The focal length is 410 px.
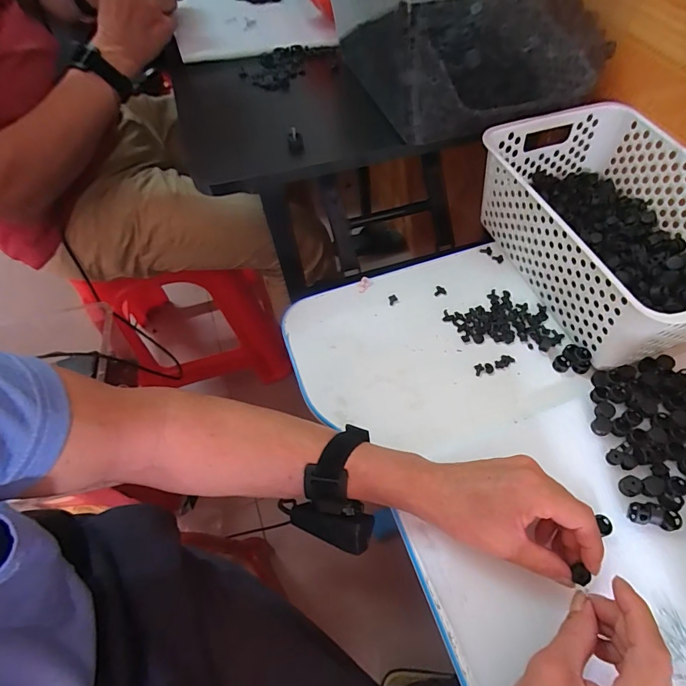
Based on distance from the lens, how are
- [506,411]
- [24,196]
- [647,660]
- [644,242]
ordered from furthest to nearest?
[24,196] → [644,242] → [506,411] → [647,660]

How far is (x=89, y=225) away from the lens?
2.426ft

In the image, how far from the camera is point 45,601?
28.6 cm

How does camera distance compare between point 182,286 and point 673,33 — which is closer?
point 673,33

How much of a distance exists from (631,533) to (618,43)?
1.768ft

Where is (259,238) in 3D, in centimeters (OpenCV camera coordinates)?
(-14.0, -18.2, 76.3)

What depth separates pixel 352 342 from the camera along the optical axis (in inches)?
18.28

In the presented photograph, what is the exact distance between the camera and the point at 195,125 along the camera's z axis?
2.043 ft

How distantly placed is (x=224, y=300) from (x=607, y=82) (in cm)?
78.9

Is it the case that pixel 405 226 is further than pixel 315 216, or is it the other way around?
pixel 405 226

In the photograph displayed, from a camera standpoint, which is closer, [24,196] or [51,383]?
[51,383]

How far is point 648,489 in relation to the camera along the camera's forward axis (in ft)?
1.03

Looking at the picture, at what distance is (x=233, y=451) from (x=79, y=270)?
0.63 metres

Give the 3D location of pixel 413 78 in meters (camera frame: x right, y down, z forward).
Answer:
(0.077, -0.270, 0.434)

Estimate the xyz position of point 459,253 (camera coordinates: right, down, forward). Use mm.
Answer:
(157, -115, 528)

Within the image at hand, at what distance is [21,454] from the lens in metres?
0.26

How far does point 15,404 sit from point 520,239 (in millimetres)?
472

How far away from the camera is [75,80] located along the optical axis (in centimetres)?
61.6

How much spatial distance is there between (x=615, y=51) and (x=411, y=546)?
1.942 feet

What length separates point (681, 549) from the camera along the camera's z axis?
0.958ft

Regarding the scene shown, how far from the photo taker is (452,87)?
0.43 metres

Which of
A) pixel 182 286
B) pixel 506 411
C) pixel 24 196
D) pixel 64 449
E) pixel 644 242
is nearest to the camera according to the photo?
pixel 64 449

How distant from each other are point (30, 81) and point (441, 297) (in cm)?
63.8
